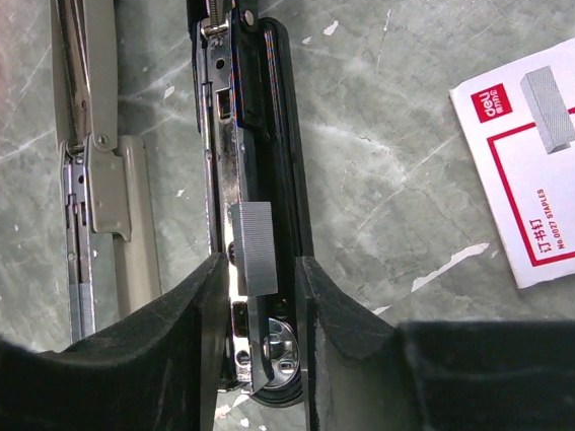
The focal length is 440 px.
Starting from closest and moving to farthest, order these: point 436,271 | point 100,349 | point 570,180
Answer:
1. point 100,349
2. point 570,180
3. point 436,271

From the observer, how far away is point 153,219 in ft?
0.694

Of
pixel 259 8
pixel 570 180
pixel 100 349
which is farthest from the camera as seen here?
pixel 259 8

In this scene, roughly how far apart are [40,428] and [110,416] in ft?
0.048

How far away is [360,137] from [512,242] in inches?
2.58

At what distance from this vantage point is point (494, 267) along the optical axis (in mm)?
151

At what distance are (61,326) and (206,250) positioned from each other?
105 mm

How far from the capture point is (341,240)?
17.3cm

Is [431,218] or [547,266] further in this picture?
[431,218]

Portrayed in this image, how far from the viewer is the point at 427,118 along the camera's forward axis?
0.160 m

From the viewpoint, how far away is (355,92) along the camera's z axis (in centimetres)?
17.1

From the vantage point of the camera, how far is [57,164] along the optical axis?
24.0 cm

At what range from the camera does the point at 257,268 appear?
0.153 metres

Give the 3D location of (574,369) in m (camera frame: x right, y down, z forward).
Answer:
(0.021, 0.011, 0.032)

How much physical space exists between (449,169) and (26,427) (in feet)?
0.485

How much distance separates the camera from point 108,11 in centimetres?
20.8

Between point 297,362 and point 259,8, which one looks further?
point 259,8

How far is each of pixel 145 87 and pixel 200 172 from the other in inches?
2.15

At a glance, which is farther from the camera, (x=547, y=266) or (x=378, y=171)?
(x=378, y=171)

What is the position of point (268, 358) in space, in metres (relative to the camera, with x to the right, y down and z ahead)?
(-0.007, 0.051, 0.158)

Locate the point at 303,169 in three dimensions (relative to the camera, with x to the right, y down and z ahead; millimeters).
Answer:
(6, -19, 179)

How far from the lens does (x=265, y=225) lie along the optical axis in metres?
0.156

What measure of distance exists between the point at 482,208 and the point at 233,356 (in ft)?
0.330
